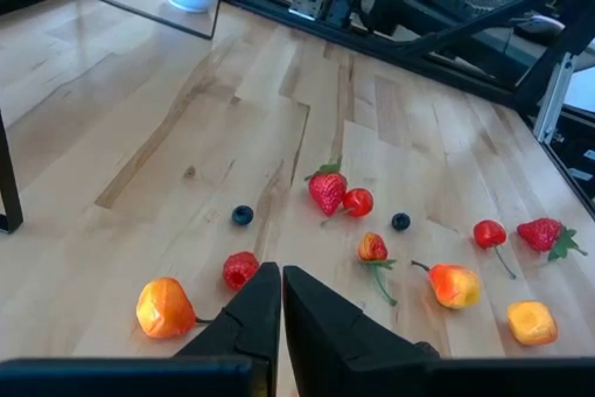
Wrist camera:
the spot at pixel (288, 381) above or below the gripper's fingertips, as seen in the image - Below.
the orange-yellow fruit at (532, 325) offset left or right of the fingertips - Right 0.19 metres.
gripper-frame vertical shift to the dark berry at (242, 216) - Down 0.05 metres.
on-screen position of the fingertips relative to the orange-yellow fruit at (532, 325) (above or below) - Above.
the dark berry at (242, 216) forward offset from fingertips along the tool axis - 0.18 metres.
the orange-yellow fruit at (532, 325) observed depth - 0.27 metres.
